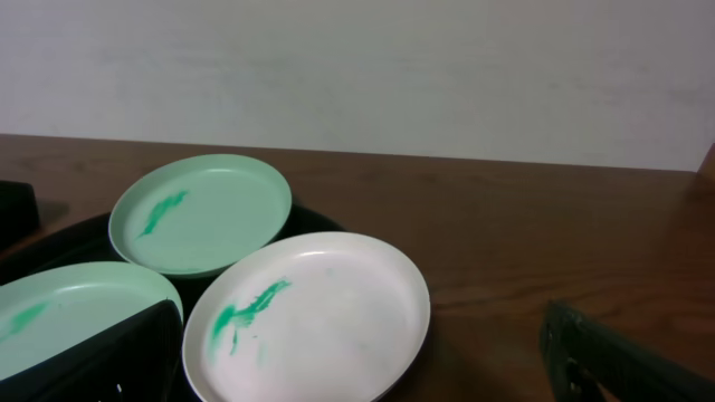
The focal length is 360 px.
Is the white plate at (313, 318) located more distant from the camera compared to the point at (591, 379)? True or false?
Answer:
True
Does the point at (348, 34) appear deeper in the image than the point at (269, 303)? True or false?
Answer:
True
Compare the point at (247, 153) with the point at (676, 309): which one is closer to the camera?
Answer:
The point at (676, 309) is nearer the lens.
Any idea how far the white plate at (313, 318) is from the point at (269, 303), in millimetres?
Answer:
I'd say 41 mm.
